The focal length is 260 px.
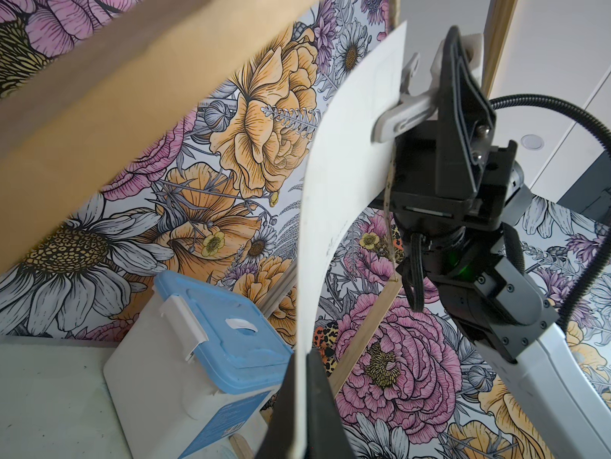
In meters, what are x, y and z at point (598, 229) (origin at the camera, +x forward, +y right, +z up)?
(0.664, 0.766, 0.000)

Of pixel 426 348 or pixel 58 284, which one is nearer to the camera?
pixel 58 284

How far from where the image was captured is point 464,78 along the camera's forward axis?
0.133m

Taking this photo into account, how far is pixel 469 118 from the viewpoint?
0.156 meters

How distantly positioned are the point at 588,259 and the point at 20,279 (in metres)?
1.163

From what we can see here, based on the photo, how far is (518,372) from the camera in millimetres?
228

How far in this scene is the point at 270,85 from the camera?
49.6 centimetres

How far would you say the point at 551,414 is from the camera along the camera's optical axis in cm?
22.7

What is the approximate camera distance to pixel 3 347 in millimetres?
363

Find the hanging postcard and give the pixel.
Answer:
(345, 179)

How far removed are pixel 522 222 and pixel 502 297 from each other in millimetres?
688

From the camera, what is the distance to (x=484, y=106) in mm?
149

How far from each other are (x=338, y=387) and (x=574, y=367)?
0.338 metres

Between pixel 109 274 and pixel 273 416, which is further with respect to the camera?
pixel 109 274

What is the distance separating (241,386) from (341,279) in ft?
1.752

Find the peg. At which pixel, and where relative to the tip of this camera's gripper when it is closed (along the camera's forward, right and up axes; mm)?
(400,115), offset (44, 52, 107)

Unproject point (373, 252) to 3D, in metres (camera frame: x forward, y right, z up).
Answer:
(0.850, 0.224, -0.070)

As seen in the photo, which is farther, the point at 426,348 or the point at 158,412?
the point at 426,348

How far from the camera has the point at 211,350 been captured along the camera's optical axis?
367 millimetres
